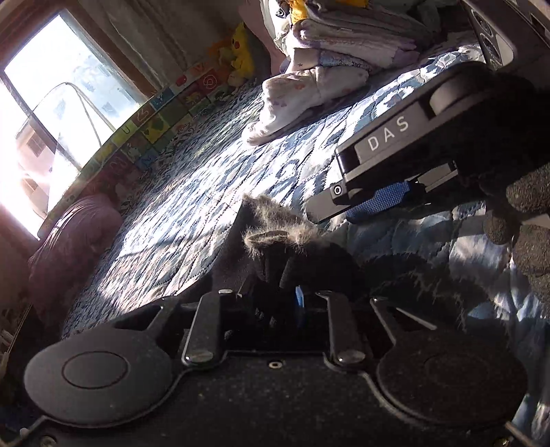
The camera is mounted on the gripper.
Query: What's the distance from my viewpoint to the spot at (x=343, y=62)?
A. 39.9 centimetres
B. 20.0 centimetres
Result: A
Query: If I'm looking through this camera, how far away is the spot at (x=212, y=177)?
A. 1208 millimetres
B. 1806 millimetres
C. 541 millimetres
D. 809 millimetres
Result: C
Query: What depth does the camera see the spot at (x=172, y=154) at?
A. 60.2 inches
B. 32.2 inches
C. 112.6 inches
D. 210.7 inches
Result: A
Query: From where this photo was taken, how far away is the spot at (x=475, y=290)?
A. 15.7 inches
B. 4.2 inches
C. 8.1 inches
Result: B
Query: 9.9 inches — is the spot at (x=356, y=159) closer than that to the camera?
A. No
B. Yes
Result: B
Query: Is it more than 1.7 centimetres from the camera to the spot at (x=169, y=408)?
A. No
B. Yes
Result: B
